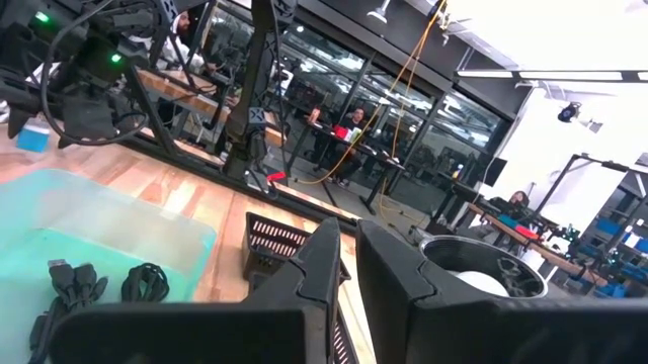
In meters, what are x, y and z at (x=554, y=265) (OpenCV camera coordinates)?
(1.856, 0.674, 2.622)

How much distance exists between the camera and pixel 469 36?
394.6 centimetres

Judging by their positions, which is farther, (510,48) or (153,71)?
(510,48)

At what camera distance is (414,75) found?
409.9 cm

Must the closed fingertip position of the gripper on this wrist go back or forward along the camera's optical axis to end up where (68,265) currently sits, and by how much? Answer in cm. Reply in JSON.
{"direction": "forward", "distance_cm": 17.9}

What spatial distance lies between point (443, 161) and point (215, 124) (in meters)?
3.492

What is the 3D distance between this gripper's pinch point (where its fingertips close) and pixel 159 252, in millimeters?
353

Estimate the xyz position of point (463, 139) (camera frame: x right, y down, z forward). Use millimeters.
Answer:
(1829, -555, 4296)

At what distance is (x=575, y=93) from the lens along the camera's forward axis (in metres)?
3.776

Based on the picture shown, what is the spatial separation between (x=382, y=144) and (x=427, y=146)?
604 mm

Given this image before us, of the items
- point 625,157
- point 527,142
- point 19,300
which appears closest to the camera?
point 19,300

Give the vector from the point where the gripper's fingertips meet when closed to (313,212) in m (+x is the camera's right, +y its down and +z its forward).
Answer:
(-0.033, 0.054, 0.659)

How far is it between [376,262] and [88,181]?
0.385 m

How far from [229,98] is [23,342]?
4.768ft

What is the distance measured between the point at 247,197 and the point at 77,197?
1.184ft

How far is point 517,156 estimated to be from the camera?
3.945 m

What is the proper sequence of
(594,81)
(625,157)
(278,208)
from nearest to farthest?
(278,208)
(594,81)
(625,157)

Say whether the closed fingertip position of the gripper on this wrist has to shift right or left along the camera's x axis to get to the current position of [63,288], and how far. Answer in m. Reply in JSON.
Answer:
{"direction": "left", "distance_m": 0.225}

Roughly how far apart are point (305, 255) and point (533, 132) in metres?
4.660

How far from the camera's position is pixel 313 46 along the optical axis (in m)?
3.914

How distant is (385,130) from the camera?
4.219m

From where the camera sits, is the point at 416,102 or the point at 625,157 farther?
the point at 416,102

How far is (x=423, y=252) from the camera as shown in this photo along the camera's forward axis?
31.1 centimetres

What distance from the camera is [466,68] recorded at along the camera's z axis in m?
4.126

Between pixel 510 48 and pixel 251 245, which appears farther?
pixel 510 48

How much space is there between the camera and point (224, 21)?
324.6 centimetres

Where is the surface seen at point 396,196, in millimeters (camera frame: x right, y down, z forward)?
(976, 201, 4401)
